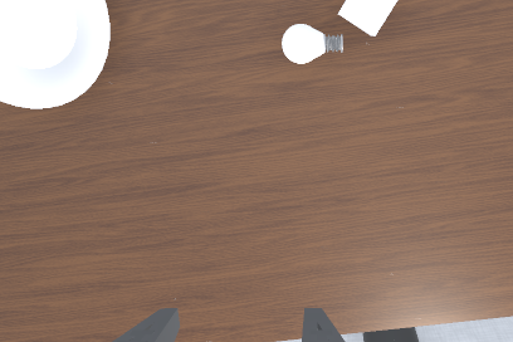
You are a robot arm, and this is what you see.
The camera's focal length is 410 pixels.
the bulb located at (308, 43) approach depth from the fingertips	0.296 meters.
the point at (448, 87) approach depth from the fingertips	0.328 meters.
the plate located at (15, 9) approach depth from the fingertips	0.327 meters.
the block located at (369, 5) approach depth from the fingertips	0.291 meters.
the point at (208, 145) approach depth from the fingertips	0.331 meters.
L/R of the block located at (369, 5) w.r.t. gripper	Right.
